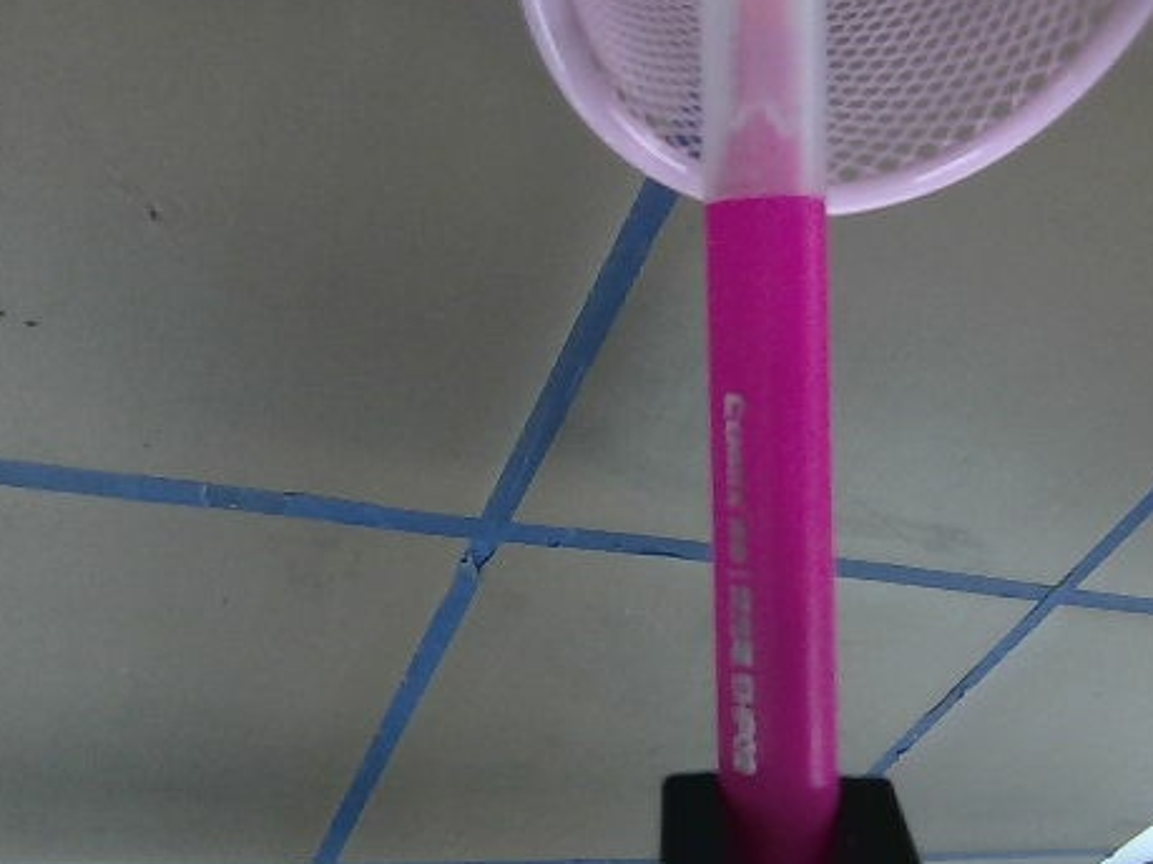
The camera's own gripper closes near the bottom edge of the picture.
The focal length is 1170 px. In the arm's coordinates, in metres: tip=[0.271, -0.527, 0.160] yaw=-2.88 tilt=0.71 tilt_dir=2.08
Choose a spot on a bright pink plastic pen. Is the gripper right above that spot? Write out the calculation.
Bright pink plastic pen: at (767, 581)
Where the gripper would land: (580, 170)
Gap right in the picture ≈ 0.001 m
Gap up in the picture ≈ 0.043 m (as if seen from straight overhead; perspective puts the point's pixel below the landing spot)
Picture right, in the arm's axes = (cos(yaw), sin(yaw)) = (cos(-2.88), sin(-2.88)) = (-0.966, -0.259)
Picture up, in the arm's axes = (-sin(yaw), cos(yaw)) = (0.259, -0.966)
Move = gap right × picture right + gap up × picture up = 0.001 × (-0.966, -0.259) + 0.043 × (0.259, -0.966) = (0.010, -0.042) m
New position = tip + move = (0.271, -0.527) + (0.010, -0.042) = (0.281, -0.569) m
Distance to move = √(0.010² + (-0.042)²) = 0.043 m
Lined up (within 0.02 m)? 0.043 ≥ 0.02, so no
